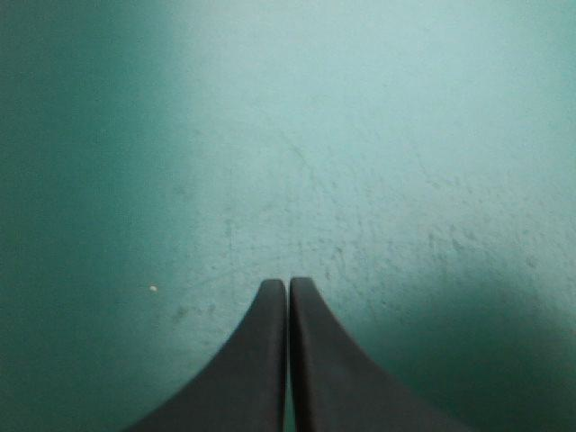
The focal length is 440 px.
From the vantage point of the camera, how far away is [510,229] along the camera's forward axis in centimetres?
34.5

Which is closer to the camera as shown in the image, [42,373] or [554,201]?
[42,373]

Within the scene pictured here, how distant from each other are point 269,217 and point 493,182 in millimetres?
189

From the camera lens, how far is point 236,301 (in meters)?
0.278

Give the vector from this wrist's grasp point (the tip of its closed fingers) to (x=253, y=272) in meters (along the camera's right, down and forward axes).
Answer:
(-0.022, 0.019, 0.169)

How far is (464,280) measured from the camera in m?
0.317

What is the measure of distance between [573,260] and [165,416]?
1.207ft

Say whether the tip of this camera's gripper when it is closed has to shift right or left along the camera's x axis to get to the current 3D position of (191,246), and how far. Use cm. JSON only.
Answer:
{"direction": "left", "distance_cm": 6.2}

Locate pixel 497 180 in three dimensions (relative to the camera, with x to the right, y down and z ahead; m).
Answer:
(0.173, -0.011, 0.364)

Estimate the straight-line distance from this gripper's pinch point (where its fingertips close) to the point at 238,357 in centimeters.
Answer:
4.2

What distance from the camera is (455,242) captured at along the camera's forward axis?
1.080ft

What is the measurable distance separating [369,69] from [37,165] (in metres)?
0.272

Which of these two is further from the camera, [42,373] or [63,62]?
[63,62]

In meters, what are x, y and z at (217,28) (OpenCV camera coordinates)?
(-0.057, -0.141, 0.380)

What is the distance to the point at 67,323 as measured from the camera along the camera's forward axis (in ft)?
0.832

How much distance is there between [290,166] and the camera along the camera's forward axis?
33.1cm

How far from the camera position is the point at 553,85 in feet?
1.414

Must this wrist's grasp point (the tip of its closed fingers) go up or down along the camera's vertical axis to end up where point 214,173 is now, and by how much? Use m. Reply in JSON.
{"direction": "up", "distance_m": 0.046}

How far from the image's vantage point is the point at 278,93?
1.185ft

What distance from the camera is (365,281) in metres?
0.302

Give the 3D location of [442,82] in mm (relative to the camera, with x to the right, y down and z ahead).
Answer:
(142, -101, 404)

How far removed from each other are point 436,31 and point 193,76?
9.58 inches

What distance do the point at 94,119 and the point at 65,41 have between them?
0.247 ft

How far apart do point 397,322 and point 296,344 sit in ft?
0.709
